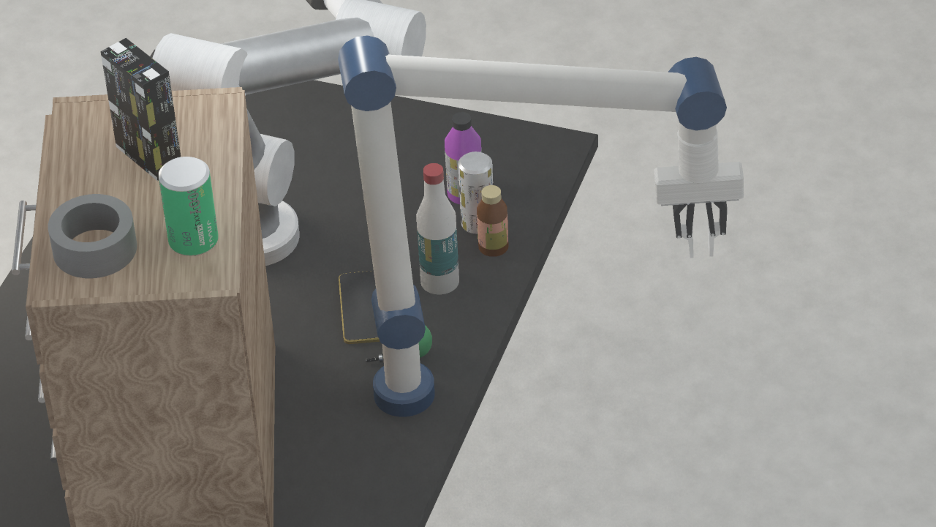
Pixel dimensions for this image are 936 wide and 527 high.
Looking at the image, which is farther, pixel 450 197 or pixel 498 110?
pixel 498 110

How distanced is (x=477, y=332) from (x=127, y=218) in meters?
0.782

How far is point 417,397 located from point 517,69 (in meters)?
0.597

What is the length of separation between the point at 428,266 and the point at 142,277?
29.31 inches

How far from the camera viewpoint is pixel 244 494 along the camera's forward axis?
12.667 feet

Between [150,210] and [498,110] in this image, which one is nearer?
[150,210]

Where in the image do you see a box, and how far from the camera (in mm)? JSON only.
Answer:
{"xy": [140, 106], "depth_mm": 3689}

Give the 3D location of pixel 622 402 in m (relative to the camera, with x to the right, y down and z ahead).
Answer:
(0.288, 0.258, 5.198)

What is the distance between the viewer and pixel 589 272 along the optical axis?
5454 mm

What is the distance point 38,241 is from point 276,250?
2.323ft

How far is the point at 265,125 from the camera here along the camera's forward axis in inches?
182.06

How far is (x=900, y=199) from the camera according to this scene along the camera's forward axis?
5.573 meters

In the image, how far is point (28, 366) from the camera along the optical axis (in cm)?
423.8

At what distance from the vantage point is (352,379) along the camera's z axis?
4192 millimetres

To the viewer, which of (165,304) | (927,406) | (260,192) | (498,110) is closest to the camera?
(165,304)

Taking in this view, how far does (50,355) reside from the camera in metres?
3.659

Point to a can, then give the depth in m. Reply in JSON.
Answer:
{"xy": [472, 186], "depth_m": 4.339}

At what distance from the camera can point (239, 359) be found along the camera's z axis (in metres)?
3.679

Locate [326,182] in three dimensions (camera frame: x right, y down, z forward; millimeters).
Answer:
(-229, -131, 4516)
